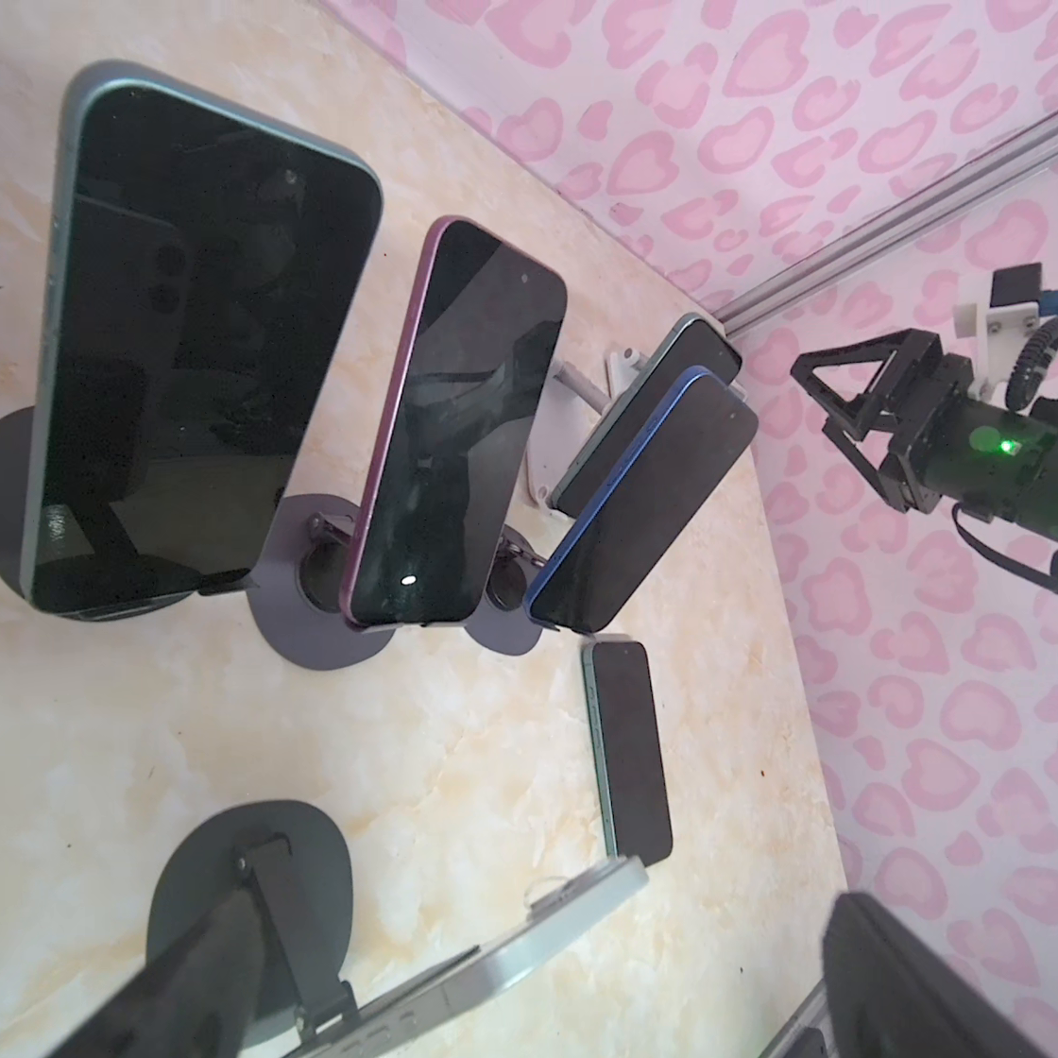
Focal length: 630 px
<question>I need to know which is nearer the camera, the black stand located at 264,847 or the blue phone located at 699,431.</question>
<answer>black stand</answer>
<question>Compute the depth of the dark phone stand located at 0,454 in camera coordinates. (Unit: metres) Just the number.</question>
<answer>0.229</answer>
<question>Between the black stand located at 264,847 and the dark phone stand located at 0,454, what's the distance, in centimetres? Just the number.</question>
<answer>16.7</answer>
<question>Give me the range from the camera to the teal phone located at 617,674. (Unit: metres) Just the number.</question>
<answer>0.458</answer>
